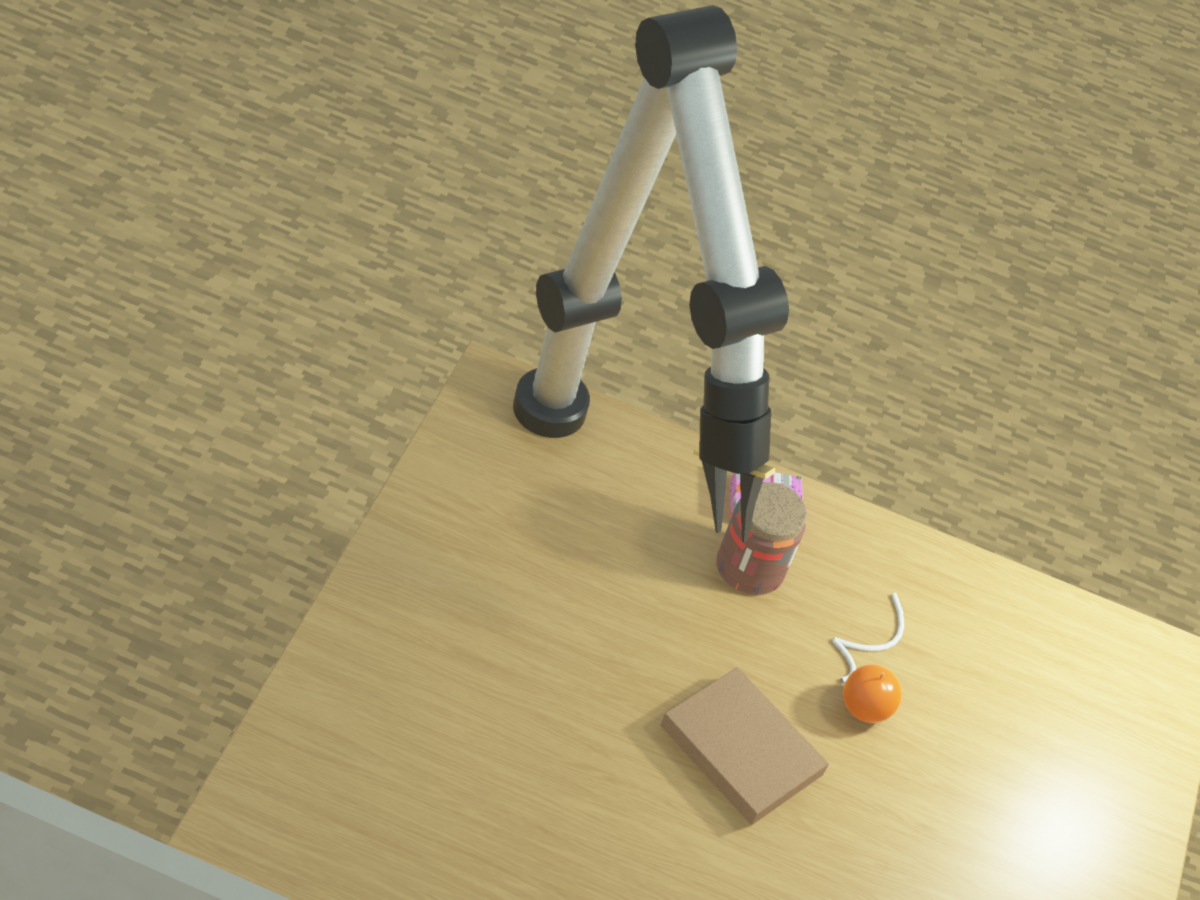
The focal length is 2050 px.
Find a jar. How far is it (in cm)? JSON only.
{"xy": [765, 541], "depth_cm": 222.8}
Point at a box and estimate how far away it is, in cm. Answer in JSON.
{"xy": [744, 745], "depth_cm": 214.0}
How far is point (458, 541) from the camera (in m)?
2.273
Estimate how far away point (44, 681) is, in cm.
278.2
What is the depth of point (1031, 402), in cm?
348.6
